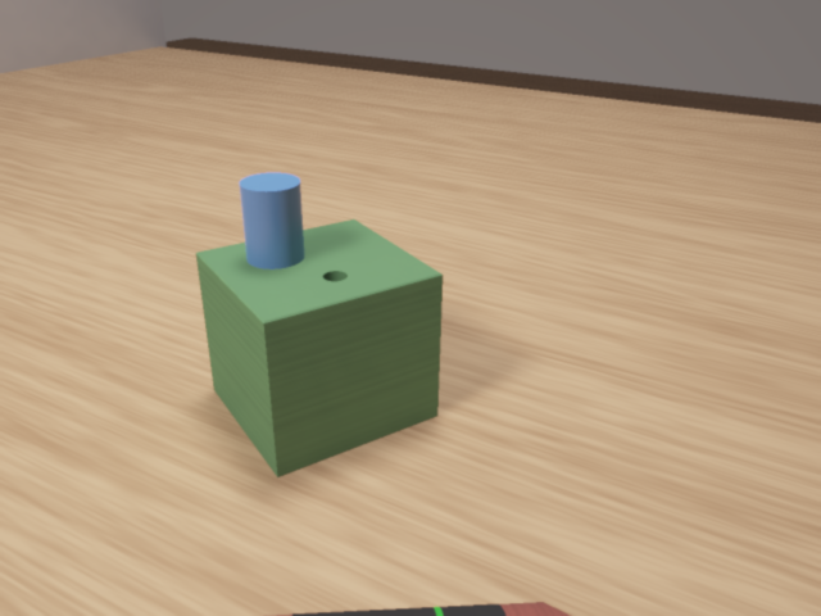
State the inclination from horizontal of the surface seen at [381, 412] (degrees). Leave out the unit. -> 90
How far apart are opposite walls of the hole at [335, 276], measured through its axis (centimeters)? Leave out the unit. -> 0.8
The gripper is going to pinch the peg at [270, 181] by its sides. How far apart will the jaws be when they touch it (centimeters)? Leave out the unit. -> 2.0
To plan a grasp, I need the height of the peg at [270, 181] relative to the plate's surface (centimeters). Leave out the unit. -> 2.8
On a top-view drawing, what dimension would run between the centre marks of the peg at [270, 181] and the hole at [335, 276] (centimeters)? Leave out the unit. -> 2.7
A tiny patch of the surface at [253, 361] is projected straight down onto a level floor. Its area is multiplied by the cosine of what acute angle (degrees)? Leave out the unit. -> 90
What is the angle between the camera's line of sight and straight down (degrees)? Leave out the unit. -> 62
